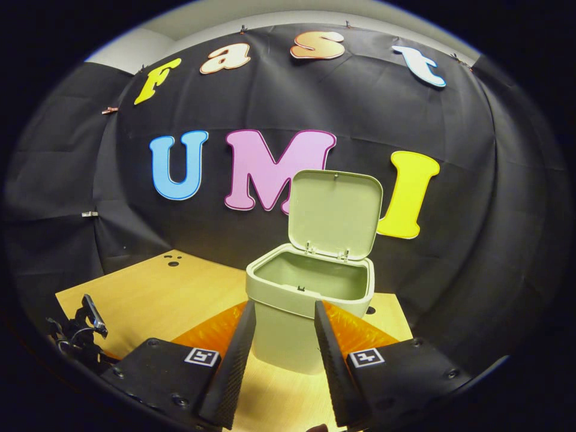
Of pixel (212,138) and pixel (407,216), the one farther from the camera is pixel (212,138).
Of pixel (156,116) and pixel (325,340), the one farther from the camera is pixel (156,116).
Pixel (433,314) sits 0.52 metres from the camera.
